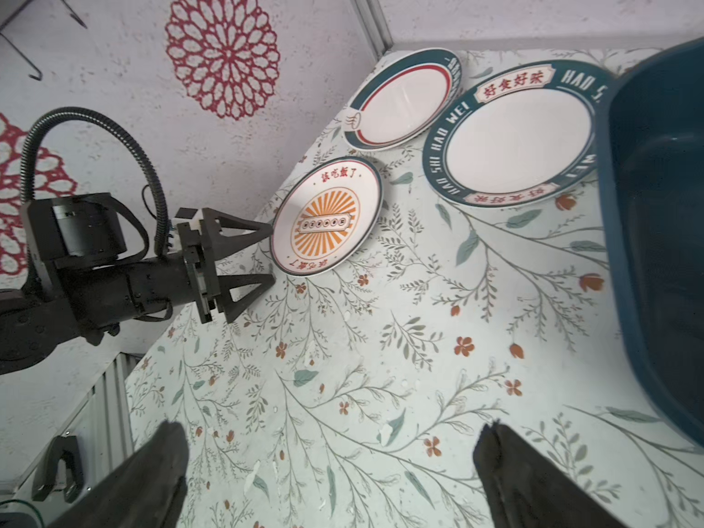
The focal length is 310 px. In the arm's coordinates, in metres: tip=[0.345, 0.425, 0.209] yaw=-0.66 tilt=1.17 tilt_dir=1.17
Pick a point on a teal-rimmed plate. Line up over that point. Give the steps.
Teal-rimmed plate: pixel (516, 137)
Spot straight below the gripper: (469, 477)
Offset right in the image: about 0.122 m
Offset up in the image: about 0.283 m
Image right, in the arm's axes = (cos(yaw), sin(yaw)) = (cos(-0.66), sin(-0.66)) = (0.790, -0.613)
Image up, in the arm's axes = (-sin(yaw), cos(yaw)) = (0.613, 0.790)
Move = offset right * image right + offset up * image up = 0.122 * (0.790, -0.613) + 0.283 * (0.613, 0.790) = (0.270, 0.149) m
Goal = tip + move = (0.345, 0.425) + (0.270, 0.149) = (0.615, 0.574) m
Distance to move = sqrt(0.270^2 + 0.149^2) = 0.308 m
Lined up before moving (within 0.02 m)? 0.308 >= 0.02, so no
